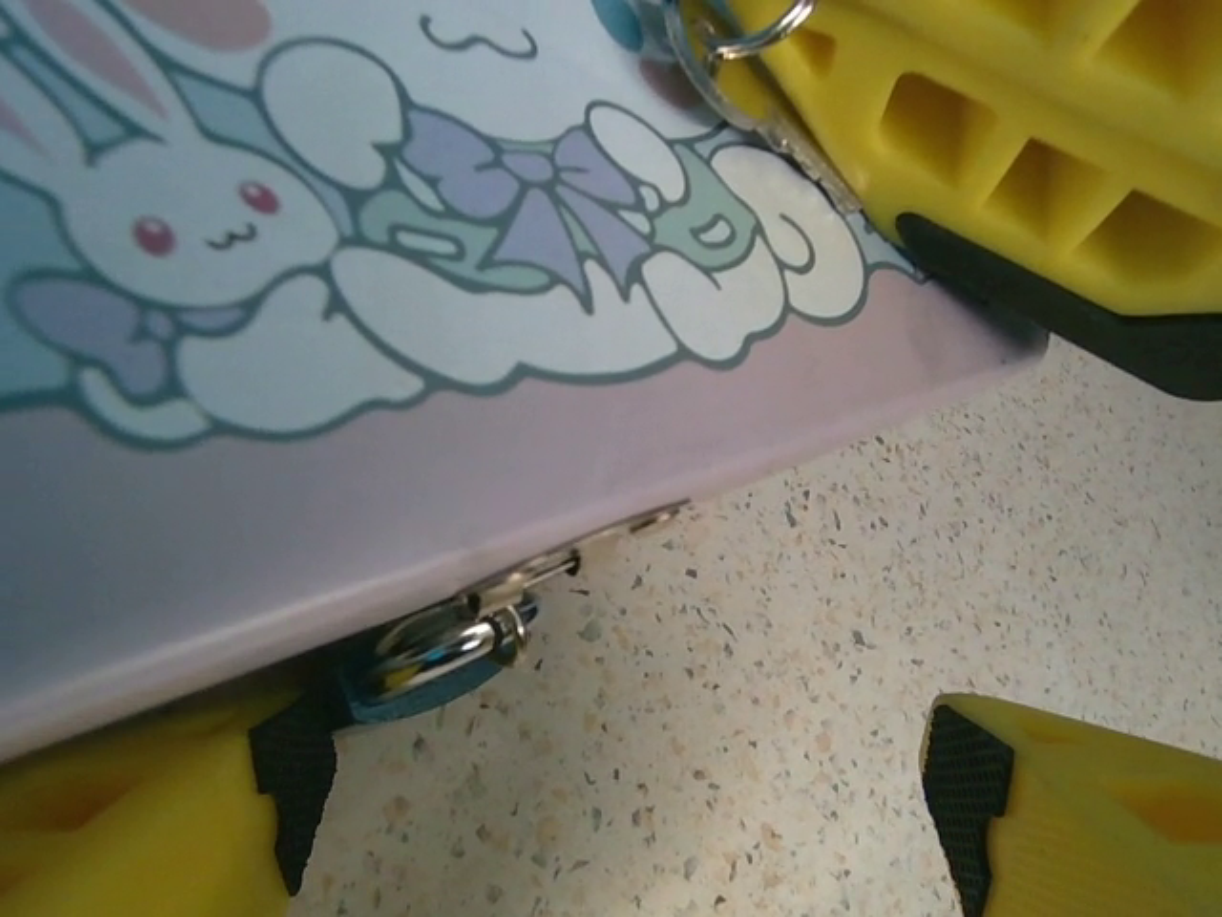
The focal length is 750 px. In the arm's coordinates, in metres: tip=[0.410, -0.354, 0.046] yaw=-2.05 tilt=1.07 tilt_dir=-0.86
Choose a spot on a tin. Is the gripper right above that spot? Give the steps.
Tin: pixel (632, 459)
Spot straight below the gripper: (508, 750)
Gap right in the picture ≈ -0.023 m (measured parallel to the ground, though from here the point appears right of the landing spot)
Gap up in the picture ≈ 0.015 m
Picture right, in the arm's axes = (cos(yaw), sin(yaw)) = (cos(-2.05), sin(-2.05)) = (-0.461, -0.887)
Picture up, in the arm's axes = (-sin(yaw), cos(yaw)) = (0.887, -0.461)
Move = gap right · picture right + gap up · picture up = -0.023 · (-0.461, -0.887) + 0.015 · (0.887, -0.461) = (0.024, 0.013) m
New position = tip + move = (0.410, -0.354) + (0.024, 0.013) = (0.434, -0.341) m
Length of the move = √(0.024² + 0.013²) = 0.027 m
Lined up (within 0.02 m)? 0.027 ≥ 0.02, so no
